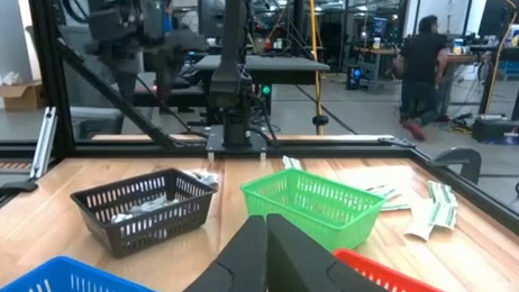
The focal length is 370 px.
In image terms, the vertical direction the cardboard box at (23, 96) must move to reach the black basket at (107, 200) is down.
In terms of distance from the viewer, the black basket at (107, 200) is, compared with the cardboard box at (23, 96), closer.
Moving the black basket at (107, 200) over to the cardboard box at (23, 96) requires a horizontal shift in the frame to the left.
